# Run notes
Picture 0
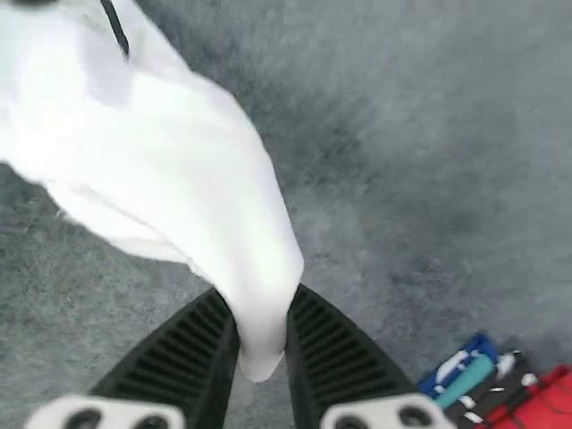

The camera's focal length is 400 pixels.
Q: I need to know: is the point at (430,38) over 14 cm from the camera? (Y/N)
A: Y
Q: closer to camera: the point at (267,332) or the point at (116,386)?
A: The point at (116,386)
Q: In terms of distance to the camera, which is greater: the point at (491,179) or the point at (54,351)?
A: The point at (491,179)
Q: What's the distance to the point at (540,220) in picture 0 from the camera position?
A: 31.2 cm
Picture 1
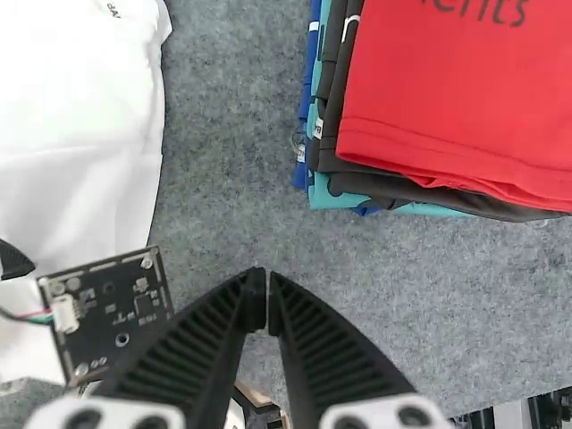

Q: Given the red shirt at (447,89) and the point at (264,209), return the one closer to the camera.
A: The red shirt at (447,89)
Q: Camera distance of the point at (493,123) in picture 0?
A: 29.6 cm
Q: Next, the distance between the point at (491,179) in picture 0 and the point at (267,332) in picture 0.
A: 24.4 cm
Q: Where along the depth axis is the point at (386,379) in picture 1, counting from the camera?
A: 8.4 cm
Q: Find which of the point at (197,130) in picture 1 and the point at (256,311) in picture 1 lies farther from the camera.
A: The point at (197,130) in picture 1
